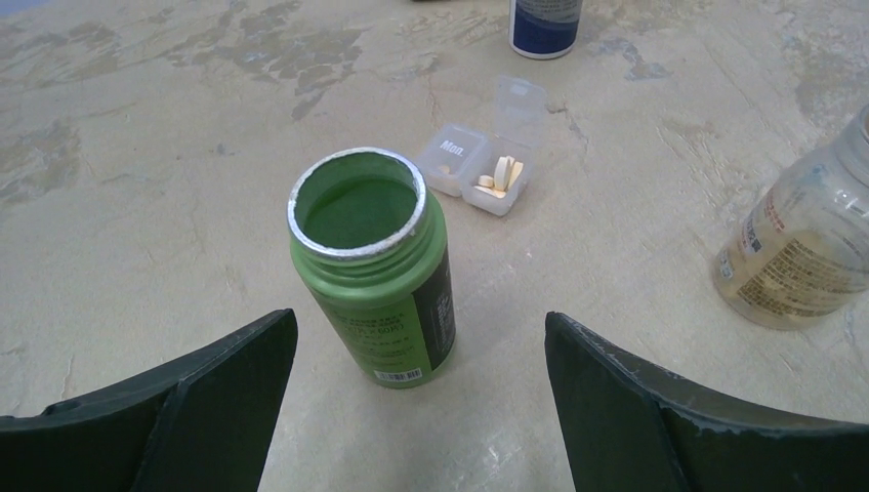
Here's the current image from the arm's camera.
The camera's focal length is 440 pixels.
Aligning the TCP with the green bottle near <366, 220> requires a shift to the left.
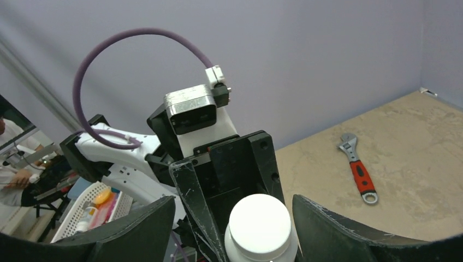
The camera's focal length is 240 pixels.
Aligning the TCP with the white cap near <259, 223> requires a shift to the right.
